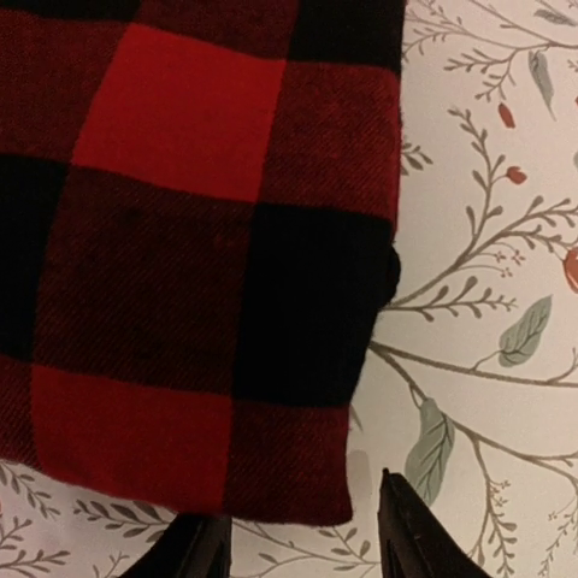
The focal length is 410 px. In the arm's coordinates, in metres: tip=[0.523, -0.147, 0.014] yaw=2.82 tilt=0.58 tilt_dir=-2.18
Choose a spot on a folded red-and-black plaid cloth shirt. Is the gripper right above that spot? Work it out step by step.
Folded red-and-black plaid cloth shirt: pixel (164, 241)
Going straight down, the gripper lands at: (305, 491)
Offset right in the picture: about -0.030 m
Offset up in the picture: about 0.058 m
Picture right, in the arm's axes = (cos(yaw), sin(yaw)) = (cos(2.82), sin(2.82)) = (-0.949, 0.316)
Picture up, in the arm's axes = (-sin(yaw), cos(yaw)) = (-0.316, -0.949)
Move = offset right * picture right + offset up * picture up = -0.030 * (-0.949, 0.316) + 0.058 * (-0.316, -0.949) = (0.010, -0.065) m
Goal = tip + move = (0.523, -0.147) + (0.010, -0.065) = (0.533, -0.212) m
Distance to move = sqrt(0.010^2 + (-0.065)^2) = 0.066 m
Lined up (within 0.02 m)? 0.066 >= 0.02, so no
